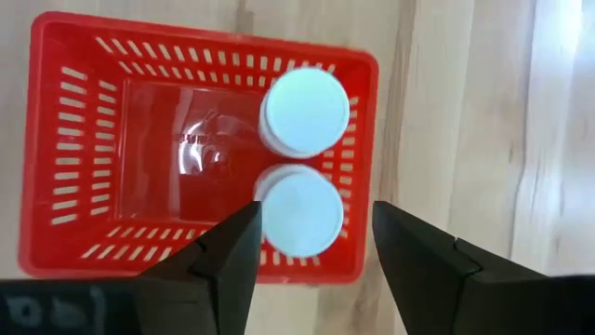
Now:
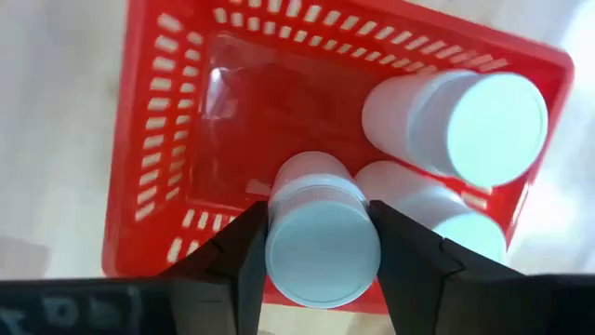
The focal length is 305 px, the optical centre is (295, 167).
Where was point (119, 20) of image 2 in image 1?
hidden
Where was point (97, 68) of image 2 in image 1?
hidden
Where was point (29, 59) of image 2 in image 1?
out of view
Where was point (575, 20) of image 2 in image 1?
[418, 23]
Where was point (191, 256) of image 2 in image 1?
on the gripper
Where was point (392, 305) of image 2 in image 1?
on the gripper
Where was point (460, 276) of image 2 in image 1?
on the gripper
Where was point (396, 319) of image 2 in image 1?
on the gripper
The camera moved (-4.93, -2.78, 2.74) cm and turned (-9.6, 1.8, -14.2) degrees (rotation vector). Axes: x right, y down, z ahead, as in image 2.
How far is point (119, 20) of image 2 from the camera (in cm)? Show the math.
Match in image 1: hidden, so can't triangulate
Depth: about 13.3 cm
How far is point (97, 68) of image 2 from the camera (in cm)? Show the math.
Match in image 1: hidden, so can't triangulate
Depth: about 13.7 cm
